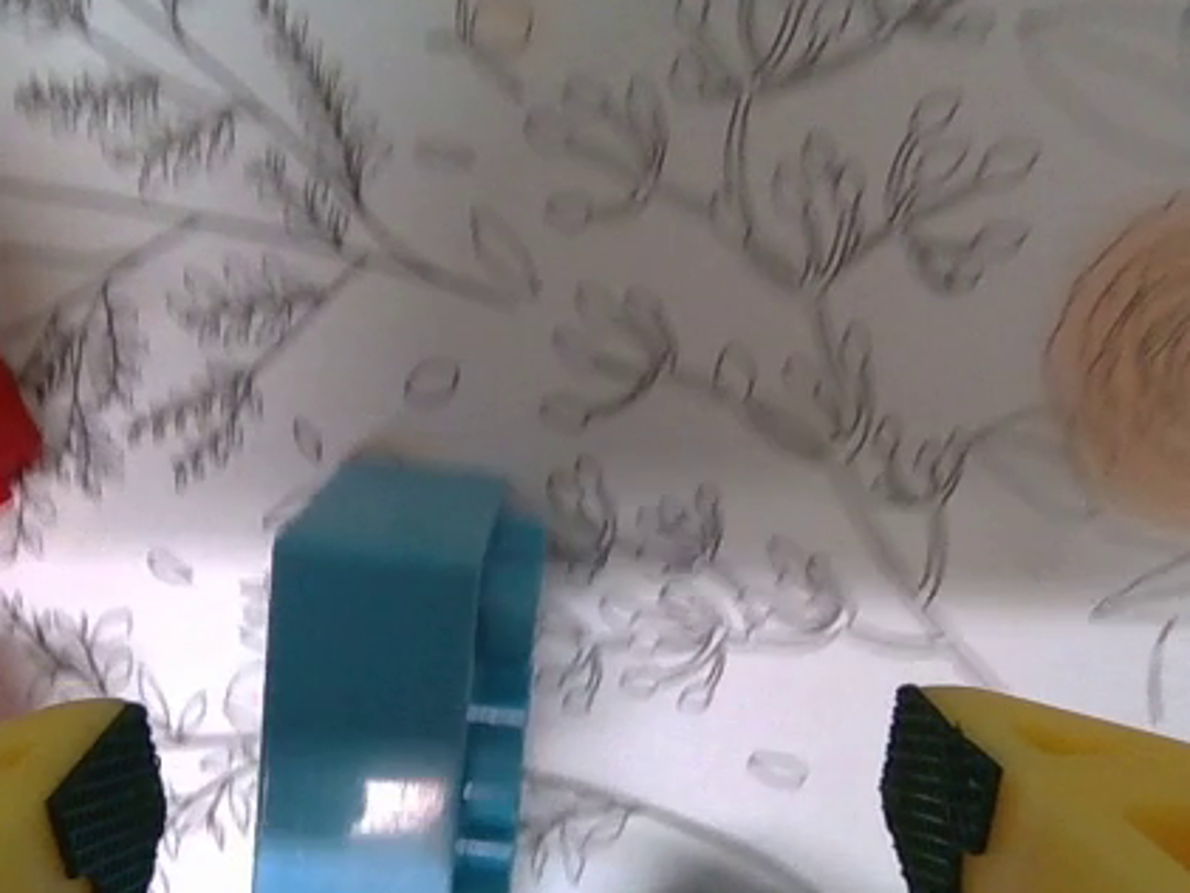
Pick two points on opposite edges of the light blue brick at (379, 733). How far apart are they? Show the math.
Physical size ≈ 2.5 cm
Opposite edges: (263, 726), (520, 743)
Size in the image = √((520 − 263)² + (743 − 726)²) = 258 px
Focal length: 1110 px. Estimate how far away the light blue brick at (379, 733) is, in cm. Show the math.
Depth = focal length × physical size ÷ size in the image = 1110 × 2.5 ÷ 258 = 10.8 cm
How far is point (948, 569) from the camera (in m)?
0.126
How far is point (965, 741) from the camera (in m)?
0.079
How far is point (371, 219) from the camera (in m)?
0.127
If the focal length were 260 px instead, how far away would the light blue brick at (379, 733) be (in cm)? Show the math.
Depth = focal length × physical size ÷ size in the image = 260 × 2.5 ÷ 258 = 2.5 cm
